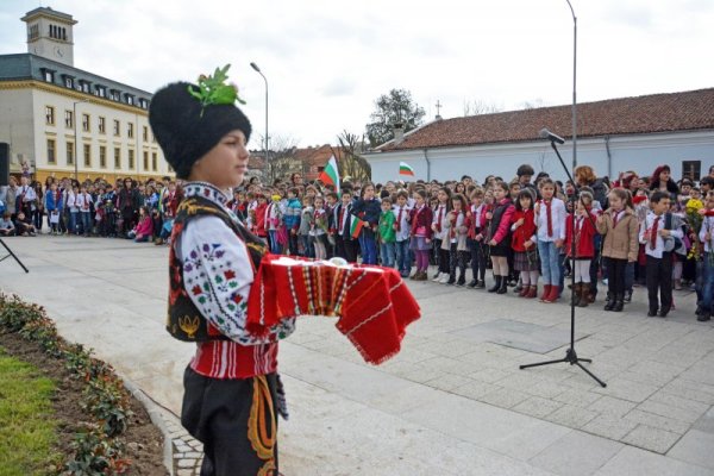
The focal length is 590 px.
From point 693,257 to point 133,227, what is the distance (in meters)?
18.2

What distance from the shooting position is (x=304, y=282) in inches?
80.1

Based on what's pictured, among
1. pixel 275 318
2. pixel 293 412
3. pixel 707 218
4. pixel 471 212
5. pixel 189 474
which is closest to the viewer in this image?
pixel 275 318

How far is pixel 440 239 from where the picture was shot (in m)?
12.5

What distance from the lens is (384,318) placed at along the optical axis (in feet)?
6.61

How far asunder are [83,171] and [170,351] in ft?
220

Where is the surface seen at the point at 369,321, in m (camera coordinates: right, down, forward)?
(0.04, 0.29, 2.02)

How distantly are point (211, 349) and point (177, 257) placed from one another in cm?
39

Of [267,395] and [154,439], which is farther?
[154,439]

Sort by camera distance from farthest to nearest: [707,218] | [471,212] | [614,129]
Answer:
1. [614,129]
2. [471,212]
3. [707,218]

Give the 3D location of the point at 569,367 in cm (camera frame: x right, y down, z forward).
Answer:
(221, 134, 611)

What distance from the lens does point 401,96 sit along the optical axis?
60.4 meters

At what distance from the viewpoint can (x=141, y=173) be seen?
7619cm

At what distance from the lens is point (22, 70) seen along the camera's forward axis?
59.6 metres

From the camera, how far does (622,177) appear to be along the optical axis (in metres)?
12.8

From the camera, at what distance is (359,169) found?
49.9 meters

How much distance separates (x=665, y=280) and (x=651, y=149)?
92.3 ft

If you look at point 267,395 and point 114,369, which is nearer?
point 267,395

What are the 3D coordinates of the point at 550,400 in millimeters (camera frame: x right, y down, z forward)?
(1696, 1424, 5152)

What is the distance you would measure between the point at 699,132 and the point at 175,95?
35.1 metres

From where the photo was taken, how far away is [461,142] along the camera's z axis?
41688 millimetres

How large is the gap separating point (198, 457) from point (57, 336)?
10.3ft

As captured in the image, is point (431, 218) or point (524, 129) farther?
point (524, 129)
